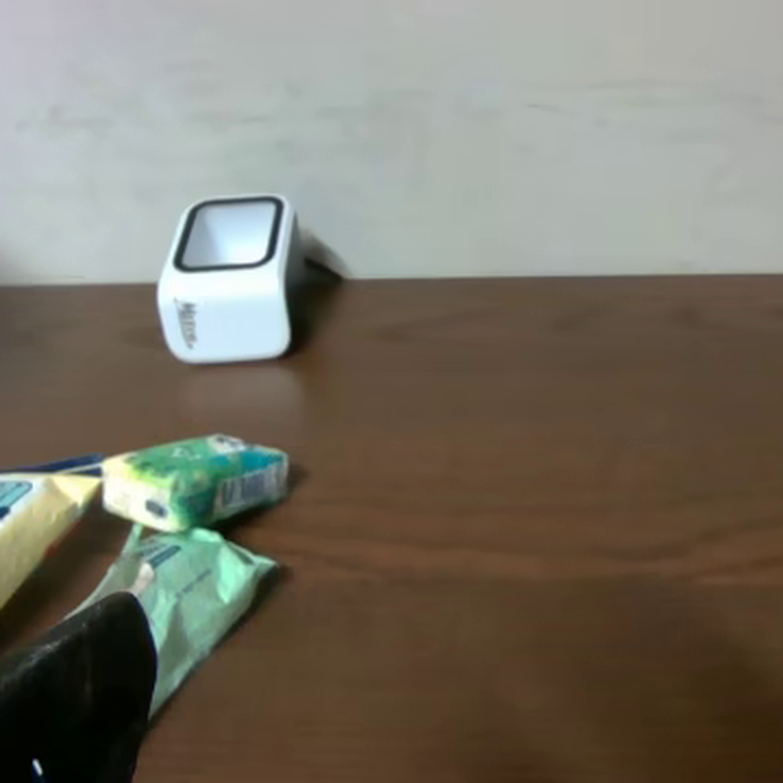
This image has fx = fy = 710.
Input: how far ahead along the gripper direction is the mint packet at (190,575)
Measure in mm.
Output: about 157 millimeters
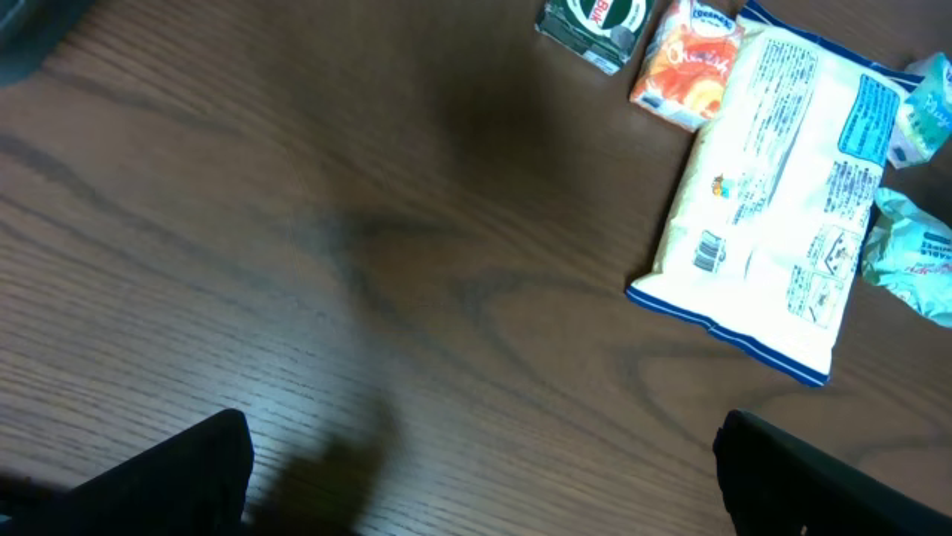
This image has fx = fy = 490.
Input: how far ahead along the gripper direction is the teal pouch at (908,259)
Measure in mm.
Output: about 228 millimeters
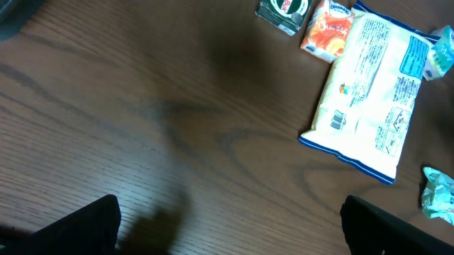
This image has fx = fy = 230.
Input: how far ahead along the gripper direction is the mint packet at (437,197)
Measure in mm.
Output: about 193 millimeters
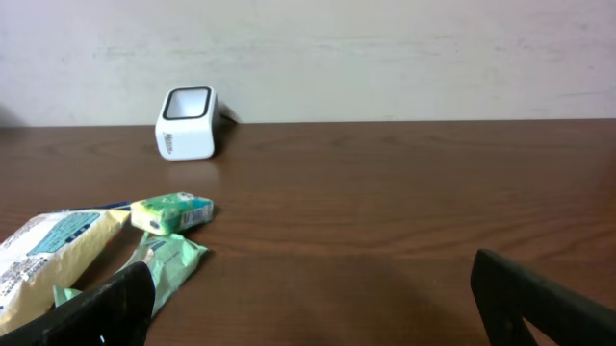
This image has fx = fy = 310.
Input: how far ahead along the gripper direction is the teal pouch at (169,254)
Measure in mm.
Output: about 157 millimeters
